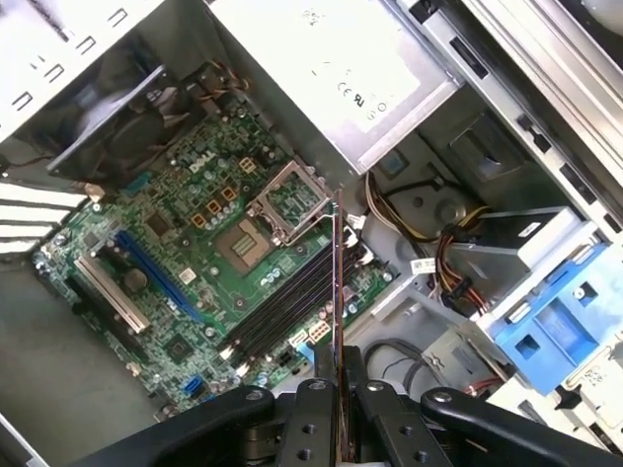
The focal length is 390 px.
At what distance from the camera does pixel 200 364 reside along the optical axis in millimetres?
362

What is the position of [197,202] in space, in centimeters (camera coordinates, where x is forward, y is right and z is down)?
(36.1, -10.5, -2.8)

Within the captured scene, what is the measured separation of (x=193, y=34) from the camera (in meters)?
0.254

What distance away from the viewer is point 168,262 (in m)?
0.361

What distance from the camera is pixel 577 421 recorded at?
218 millimetres

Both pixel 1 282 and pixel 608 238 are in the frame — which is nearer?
pixel 608 238

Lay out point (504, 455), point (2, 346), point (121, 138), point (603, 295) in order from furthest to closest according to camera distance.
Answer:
point (2, 346) > point (121, 138) > point (603, 295) > point (504, 455)

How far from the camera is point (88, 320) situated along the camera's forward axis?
360 millimetres

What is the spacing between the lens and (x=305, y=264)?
356 mm

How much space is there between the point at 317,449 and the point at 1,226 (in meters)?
0.323

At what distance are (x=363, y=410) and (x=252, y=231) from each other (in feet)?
0.885

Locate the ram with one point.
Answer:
(337, 292)

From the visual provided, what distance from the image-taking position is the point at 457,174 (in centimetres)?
36.6

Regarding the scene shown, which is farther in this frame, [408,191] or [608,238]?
[408,191]

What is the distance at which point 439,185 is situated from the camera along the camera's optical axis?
371 millimetres

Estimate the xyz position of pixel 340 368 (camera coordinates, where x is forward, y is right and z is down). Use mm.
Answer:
(144, 11, 50)

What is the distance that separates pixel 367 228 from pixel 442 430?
0.279 metres

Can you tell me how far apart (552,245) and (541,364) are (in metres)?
0.067
